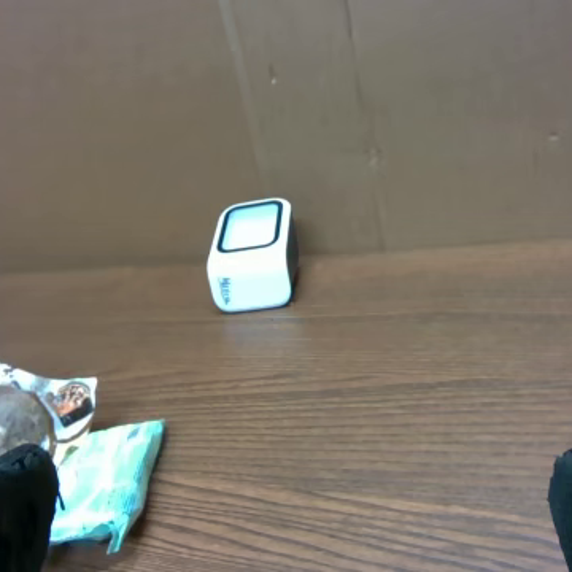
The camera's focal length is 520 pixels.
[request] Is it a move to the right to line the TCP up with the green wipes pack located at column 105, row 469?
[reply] Nope
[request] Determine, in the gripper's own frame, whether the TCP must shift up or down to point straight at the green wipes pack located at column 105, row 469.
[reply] down
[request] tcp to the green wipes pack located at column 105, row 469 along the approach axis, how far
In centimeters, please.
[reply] 17.6
